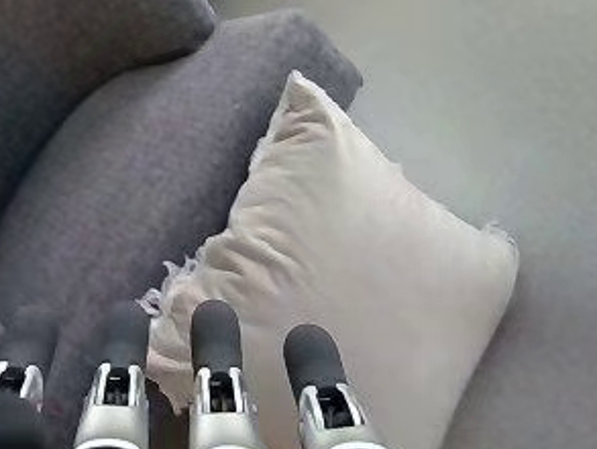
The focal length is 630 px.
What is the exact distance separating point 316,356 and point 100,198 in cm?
76.3

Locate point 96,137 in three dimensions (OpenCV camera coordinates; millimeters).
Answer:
(-329, -145, 997)

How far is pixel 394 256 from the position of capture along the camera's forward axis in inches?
30.00

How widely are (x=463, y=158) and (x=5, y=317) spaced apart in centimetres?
76.3

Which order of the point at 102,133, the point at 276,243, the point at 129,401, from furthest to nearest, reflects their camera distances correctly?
1. the point at 102,133
2. the point at 276,243
3. the point at 129,401

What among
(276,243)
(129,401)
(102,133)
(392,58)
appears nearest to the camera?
(129,401)

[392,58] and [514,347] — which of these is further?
[392,58]

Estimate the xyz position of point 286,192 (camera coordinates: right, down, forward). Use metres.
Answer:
(-0.015, -0.038, 0.730)

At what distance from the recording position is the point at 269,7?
184.7 cm

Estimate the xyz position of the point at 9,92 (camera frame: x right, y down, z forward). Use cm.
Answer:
(-55.7, -25.8, 114.1)

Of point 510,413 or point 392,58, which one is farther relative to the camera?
point 392,58

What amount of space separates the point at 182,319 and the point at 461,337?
0.331 metres

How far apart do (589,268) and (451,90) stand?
0.433 metres

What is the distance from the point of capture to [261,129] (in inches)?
32.59

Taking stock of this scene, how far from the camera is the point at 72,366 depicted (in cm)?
72.1

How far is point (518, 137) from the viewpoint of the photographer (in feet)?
3.528

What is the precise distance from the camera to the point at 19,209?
3.495 feet

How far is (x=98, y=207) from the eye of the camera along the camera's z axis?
85.4cm

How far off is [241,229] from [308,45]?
28.9cm

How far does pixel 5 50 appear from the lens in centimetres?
110.4

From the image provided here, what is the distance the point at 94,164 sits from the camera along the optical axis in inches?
36.69

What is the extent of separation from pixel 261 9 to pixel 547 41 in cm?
94.7
